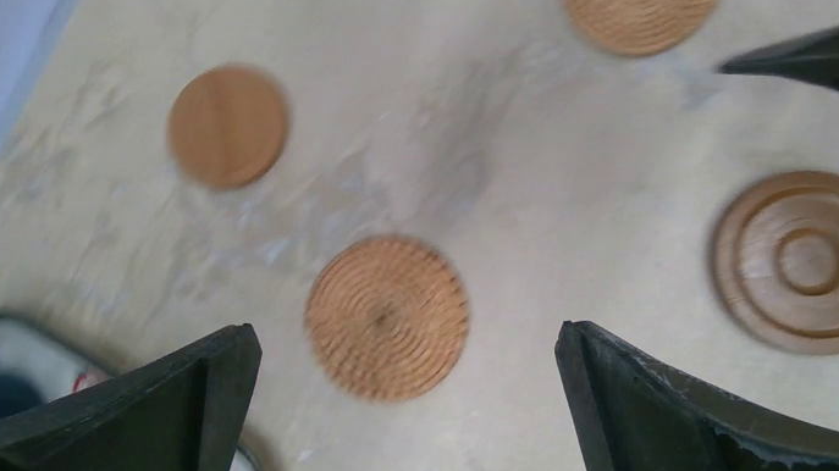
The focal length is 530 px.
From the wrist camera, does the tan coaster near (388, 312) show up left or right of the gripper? left
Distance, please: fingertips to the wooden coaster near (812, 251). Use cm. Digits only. 28.8
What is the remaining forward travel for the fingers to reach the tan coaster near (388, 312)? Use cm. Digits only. 11.9
